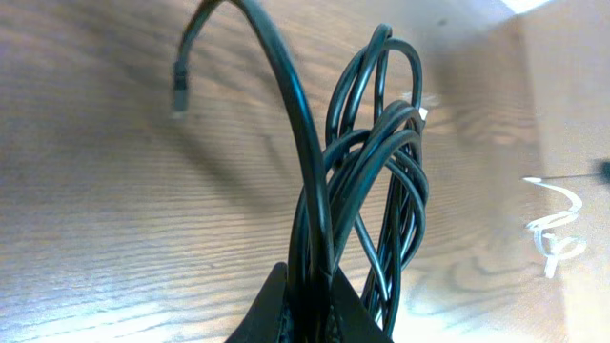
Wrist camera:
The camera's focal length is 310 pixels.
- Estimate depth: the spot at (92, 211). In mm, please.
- 179 mm
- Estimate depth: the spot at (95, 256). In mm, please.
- 178 mm
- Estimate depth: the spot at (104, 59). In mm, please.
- 192 mm
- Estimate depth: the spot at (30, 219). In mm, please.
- 162 mm
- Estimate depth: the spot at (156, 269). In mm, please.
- 196 mm
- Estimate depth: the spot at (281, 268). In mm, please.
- 90 mm
